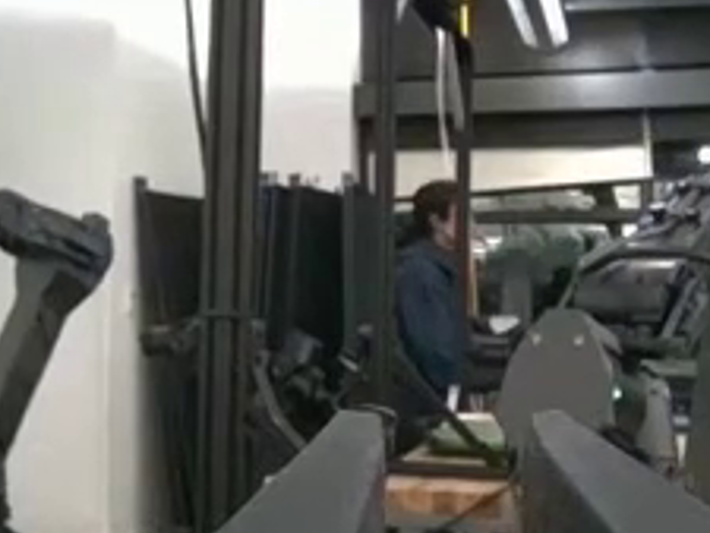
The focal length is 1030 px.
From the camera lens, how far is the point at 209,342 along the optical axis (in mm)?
786

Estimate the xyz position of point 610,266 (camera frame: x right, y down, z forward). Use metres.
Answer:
(0.146, 0.000, 0.583)

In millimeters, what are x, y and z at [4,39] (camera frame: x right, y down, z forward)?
(-1467, -953, 4345)

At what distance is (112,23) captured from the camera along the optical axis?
4256mm

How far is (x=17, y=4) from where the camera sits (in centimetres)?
433.6

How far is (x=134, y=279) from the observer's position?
4.38 m

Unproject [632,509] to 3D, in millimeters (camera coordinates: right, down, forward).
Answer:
(22, 19, 79)

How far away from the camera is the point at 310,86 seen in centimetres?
418.7

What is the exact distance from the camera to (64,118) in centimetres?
428.5

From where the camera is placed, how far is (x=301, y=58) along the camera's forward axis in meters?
4.19

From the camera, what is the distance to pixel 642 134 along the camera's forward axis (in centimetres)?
457.9

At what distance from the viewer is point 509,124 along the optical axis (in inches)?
184.81
